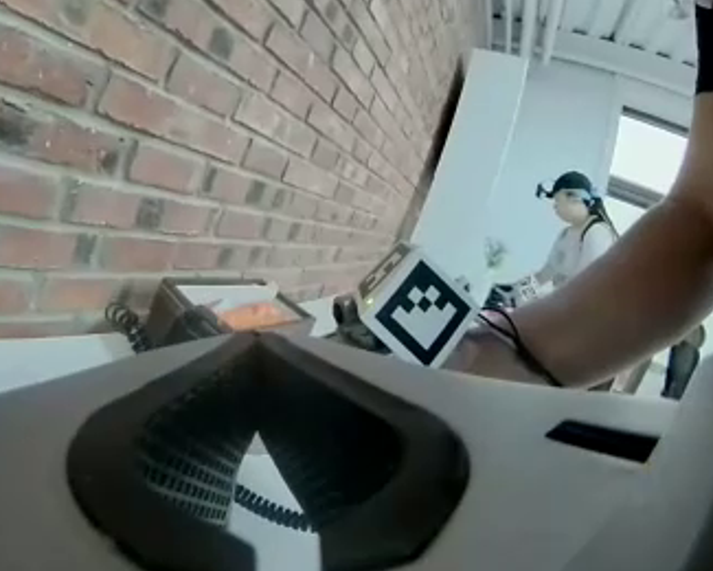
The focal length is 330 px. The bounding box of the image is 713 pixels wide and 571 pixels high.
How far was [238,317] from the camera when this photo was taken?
414mm

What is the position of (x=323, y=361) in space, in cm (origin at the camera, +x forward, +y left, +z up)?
(9.9, 0.9, -2.1)

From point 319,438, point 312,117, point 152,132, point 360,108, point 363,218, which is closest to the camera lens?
point 319,438

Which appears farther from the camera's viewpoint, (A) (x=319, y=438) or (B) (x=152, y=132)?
(B) (x=152, y=132)

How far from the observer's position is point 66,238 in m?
0.266

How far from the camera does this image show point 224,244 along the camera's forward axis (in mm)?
518

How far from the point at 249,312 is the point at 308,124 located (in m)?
0.360

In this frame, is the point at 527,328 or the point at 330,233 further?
the point at 330,233

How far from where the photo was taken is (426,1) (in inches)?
32.02

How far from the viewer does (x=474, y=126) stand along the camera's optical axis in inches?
56.21

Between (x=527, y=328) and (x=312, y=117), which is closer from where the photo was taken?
(x=527, y=328)

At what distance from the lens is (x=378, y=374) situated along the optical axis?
0.092 m

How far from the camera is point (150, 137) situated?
29.3cm

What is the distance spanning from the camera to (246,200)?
0.512 m

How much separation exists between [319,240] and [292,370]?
764 millimetres

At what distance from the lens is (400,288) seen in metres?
0.230

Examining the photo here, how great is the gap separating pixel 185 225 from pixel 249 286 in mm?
124

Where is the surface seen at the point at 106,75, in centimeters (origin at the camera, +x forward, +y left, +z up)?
(20.9, 23.2, 18.9)

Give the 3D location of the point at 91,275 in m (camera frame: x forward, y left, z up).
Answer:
(0.318, 0.304, -0.009)

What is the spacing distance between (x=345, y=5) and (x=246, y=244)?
0.493 meters

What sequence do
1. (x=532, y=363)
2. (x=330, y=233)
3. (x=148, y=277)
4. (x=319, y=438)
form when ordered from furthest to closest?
(x=330, y=233) → (x=148, y=277) → (x=532, y=363) → (x=319, y=438)

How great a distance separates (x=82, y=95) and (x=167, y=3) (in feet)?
0.455

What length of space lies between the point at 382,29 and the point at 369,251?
81.3 cm
